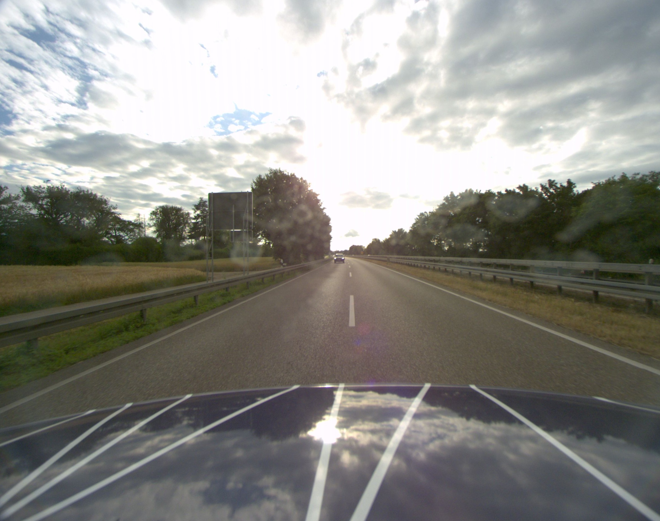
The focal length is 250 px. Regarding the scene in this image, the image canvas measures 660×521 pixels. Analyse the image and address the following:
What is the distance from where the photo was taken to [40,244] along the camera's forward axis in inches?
1285

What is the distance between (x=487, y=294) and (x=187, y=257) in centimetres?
5868

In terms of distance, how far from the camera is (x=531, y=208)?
24750 mm

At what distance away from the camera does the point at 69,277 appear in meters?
18.6

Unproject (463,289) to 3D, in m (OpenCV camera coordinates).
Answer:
(5.73, 1.24, 10.62)

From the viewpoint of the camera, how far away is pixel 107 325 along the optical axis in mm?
5056

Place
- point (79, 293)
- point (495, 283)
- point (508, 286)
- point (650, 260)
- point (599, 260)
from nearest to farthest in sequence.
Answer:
point (508, 286), point (495, 283), point (79, 293), point (650, 260), point (599, 260)

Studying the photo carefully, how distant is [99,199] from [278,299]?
41608 millimetres

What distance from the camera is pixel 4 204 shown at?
34.7 metres

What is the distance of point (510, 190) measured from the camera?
28427 millimetres

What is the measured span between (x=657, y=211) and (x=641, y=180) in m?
29.9

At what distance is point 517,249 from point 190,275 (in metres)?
34.5

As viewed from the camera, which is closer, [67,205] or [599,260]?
[599,260]

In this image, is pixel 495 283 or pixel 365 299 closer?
pixel 365 299

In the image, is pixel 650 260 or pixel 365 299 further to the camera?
pixel 650 260

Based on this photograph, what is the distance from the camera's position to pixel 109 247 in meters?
37.4

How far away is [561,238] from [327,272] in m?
23.6

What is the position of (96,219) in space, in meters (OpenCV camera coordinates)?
(-33.15, -5.80, 37.95)

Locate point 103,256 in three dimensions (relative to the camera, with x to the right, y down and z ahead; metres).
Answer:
(-30.21, -0.52, 35.65)

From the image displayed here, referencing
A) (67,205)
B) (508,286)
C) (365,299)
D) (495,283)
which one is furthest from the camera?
(67,205)

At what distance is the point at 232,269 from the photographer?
37400 millimetres

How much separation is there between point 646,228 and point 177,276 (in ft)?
117

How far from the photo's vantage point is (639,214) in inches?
657
